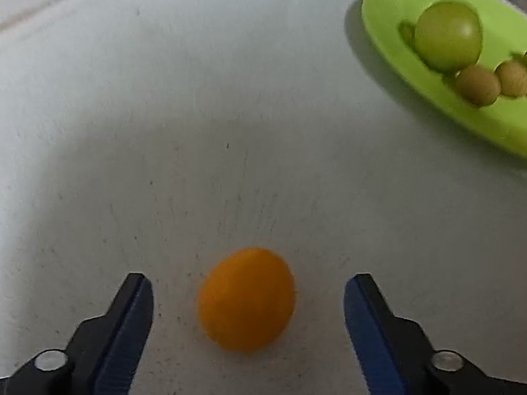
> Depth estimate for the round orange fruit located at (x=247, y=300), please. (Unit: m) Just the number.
0.132
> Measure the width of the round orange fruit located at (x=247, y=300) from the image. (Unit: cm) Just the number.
3.8
